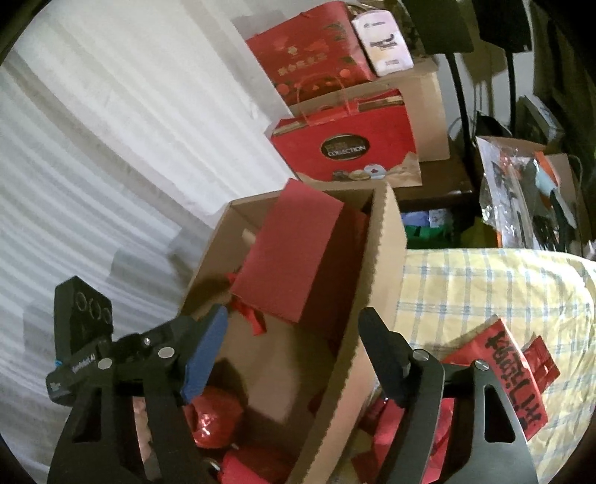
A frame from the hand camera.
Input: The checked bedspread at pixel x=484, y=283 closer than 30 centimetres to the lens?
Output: yes
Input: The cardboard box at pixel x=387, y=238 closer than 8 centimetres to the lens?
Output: no
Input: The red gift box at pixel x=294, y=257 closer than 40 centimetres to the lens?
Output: yes
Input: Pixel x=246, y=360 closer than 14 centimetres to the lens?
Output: no
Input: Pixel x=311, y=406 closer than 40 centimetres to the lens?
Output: yes
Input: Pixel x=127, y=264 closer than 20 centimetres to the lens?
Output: no
